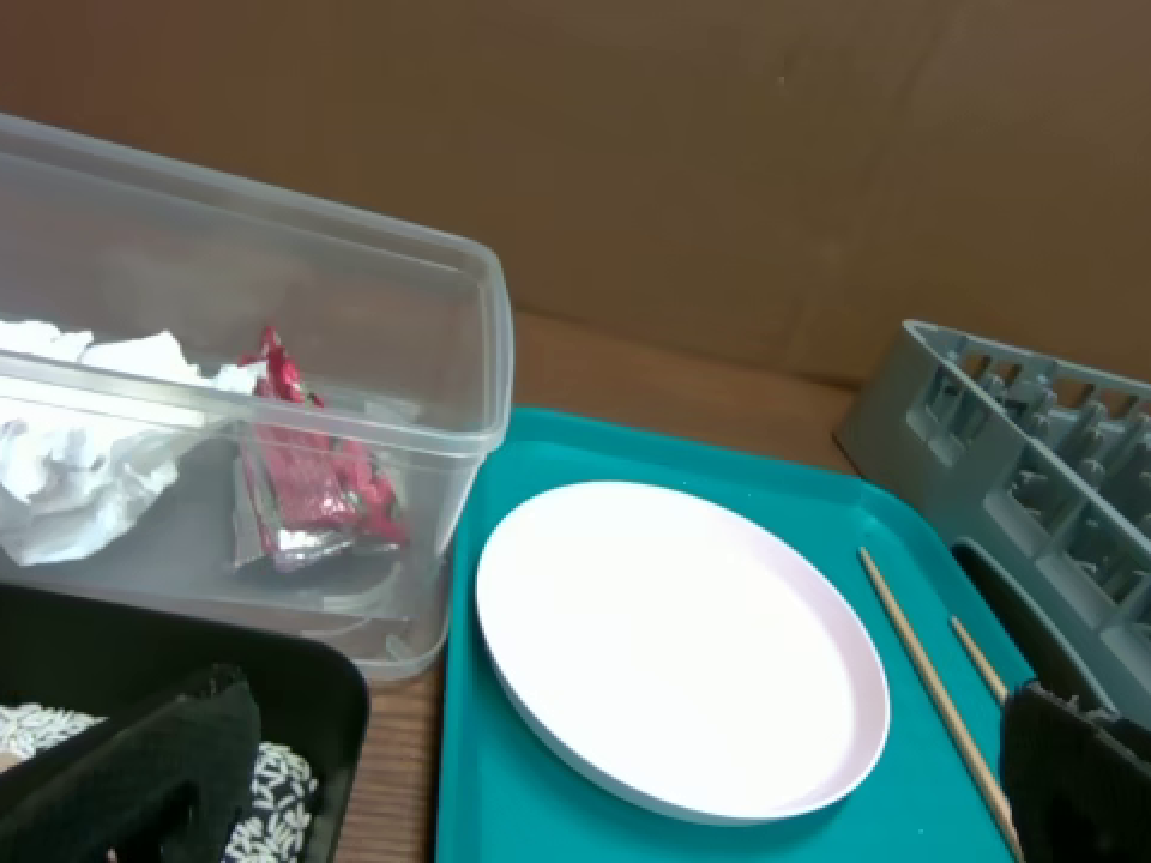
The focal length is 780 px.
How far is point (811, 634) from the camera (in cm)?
37.7
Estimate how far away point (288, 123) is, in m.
0.520
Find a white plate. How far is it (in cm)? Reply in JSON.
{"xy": [687, 660], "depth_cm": 34.3}
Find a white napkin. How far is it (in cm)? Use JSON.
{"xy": [51, 466], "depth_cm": 24.5}
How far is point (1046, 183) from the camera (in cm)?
63.7
